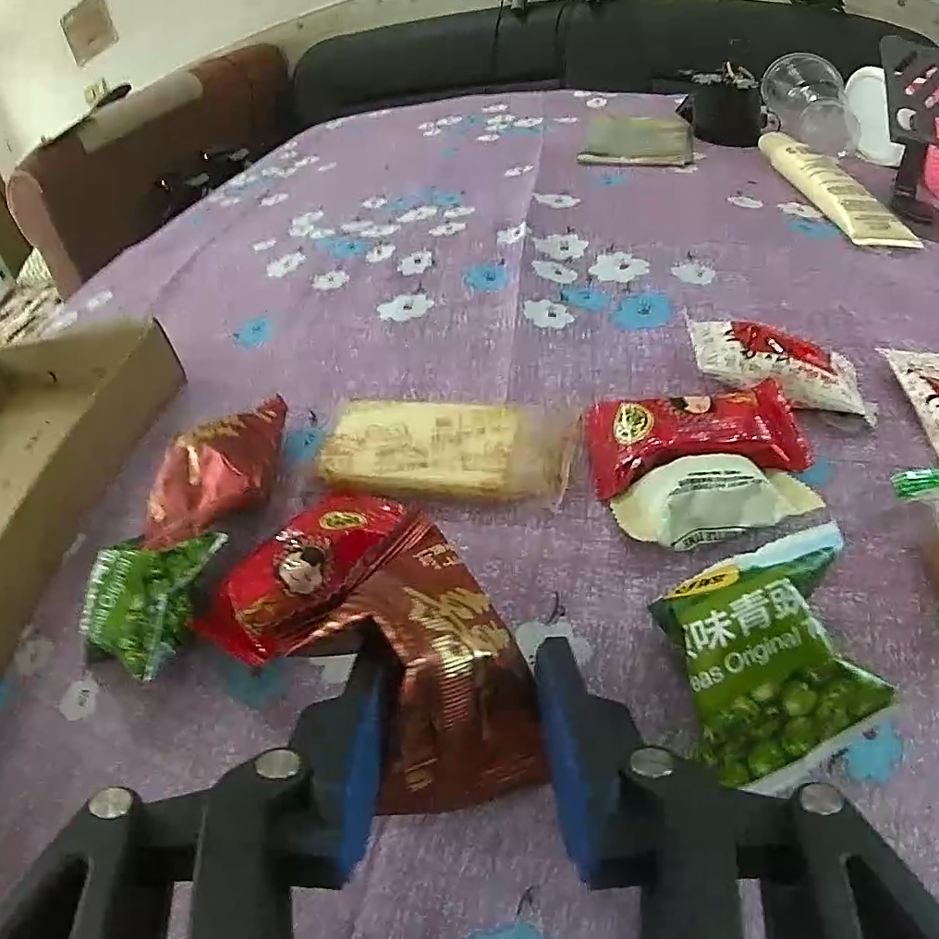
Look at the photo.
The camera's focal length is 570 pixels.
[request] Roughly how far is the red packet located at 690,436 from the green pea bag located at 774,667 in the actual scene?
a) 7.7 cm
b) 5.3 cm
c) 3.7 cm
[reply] a) 7.7 cm
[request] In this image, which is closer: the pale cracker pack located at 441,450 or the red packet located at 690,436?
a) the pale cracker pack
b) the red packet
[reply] b) the red packet
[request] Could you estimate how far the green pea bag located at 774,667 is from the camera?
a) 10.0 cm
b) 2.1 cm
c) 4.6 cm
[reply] a) 10.0 cm
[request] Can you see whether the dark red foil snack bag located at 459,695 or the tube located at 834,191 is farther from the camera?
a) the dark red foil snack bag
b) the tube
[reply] b) the tube
